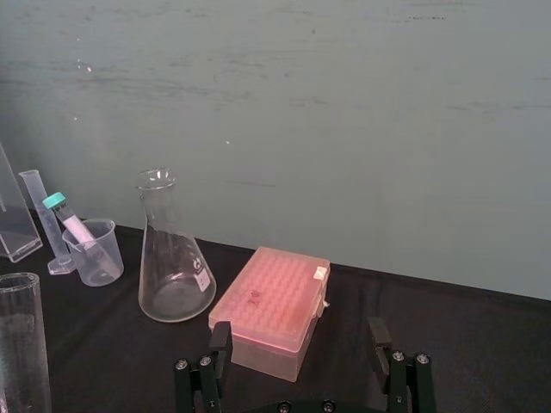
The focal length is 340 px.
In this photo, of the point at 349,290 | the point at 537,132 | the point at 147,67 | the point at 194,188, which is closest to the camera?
the point at 349,290

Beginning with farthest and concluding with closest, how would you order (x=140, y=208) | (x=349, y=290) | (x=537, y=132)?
(x=140, y=208), (x=537, y=132), (x=349, y=290)

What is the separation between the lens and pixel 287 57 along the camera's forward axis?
589 millimetres

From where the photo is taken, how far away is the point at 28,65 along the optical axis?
782 mm

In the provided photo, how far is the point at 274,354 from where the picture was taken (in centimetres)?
28.6

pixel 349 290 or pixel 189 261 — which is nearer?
pixel 189 261

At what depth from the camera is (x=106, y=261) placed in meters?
0.403

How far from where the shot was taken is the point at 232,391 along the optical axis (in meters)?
0.294

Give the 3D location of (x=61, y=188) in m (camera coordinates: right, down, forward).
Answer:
(-0.611, -0.065, 0.945)

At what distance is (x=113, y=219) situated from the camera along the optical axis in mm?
935

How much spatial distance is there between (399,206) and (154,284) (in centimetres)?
47.5

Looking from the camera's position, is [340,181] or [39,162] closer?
[340,181]

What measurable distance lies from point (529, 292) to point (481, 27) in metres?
0.483

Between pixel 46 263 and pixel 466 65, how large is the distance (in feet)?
2.192

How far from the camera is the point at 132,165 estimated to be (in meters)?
0.822

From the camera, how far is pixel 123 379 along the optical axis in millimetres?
304

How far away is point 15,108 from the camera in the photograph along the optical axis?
0.860m

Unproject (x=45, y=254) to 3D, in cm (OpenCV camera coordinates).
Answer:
(-32.8, 6.0, 47.1)

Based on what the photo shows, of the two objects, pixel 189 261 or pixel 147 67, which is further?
pixel 147 67

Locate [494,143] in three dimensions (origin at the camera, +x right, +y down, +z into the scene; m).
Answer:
(0.350, -0.112, 0.546)

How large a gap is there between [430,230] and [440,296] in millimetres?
285

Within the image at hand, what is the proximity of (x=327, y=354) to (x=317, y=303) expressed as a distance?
0.175ft

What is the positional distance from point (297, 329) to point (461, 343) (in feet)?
0.578
